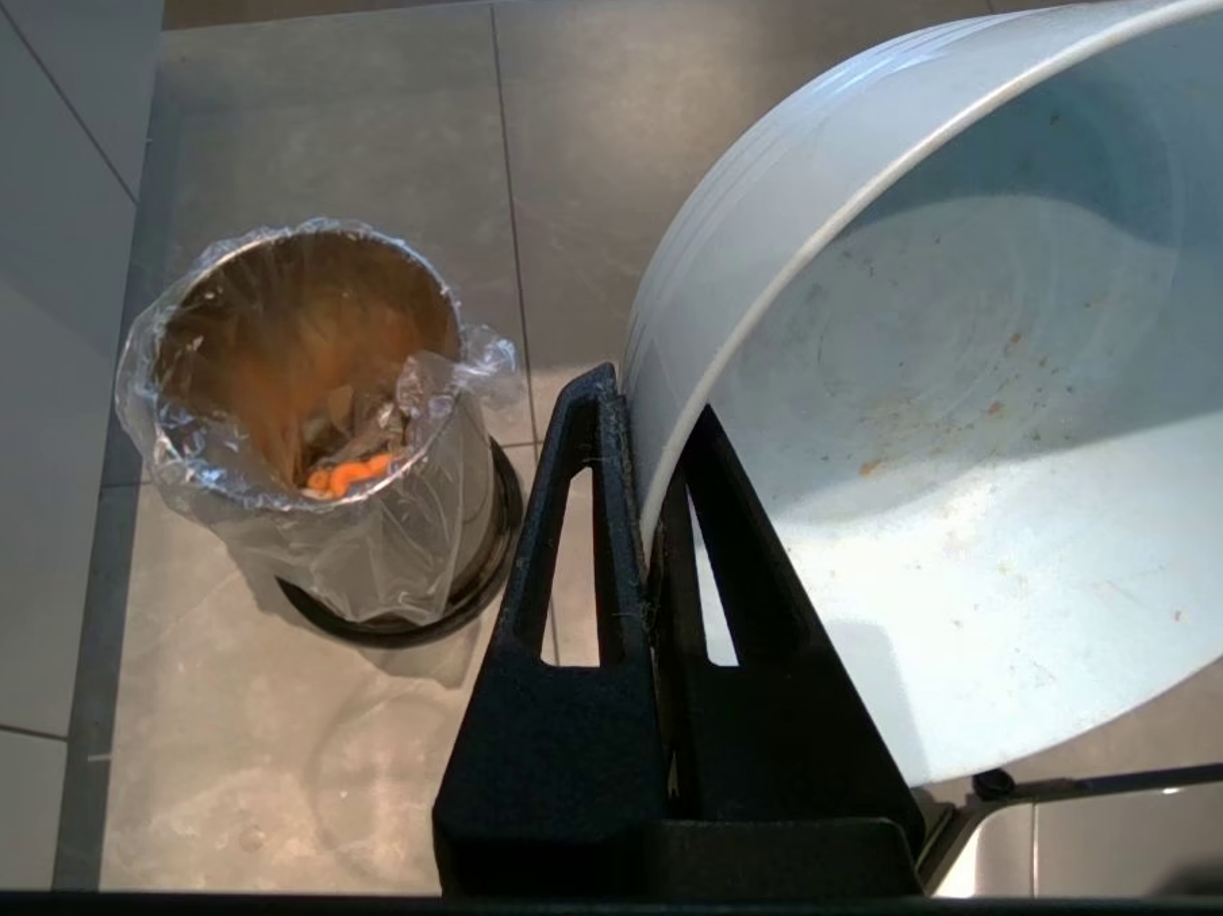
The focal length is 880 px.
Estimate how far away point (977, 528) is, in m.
0.202
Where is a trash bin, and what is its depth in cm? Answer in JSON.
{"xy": [310, 377], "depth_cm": 68.2}
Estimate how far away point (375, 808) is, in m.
0.702
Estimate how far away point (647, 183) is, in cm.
95.5
